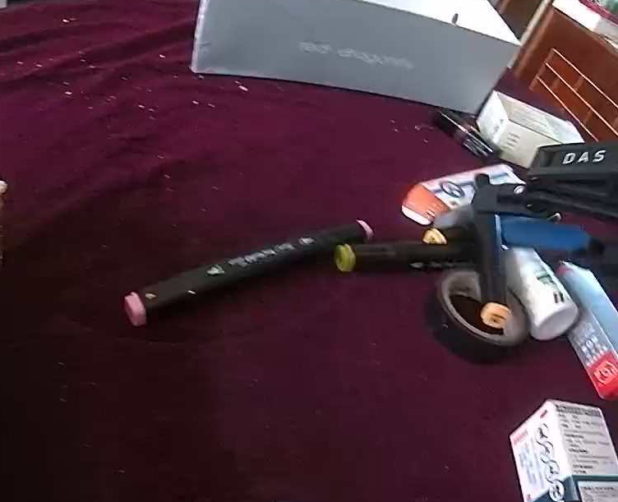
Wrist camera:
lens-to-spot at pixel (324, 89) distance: 46.2 centimeters.
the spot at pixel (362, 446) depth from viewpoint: 20.3 centimeters.
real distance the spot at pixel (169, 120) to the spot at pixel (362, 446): 27.9 centimeters.
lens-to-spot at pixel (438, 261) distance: 30.0 centimeters.
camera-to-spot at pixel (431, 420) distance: 22.1 centimeters.
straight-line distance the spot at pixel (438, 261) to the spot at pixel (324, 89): 23.8 centimeters.
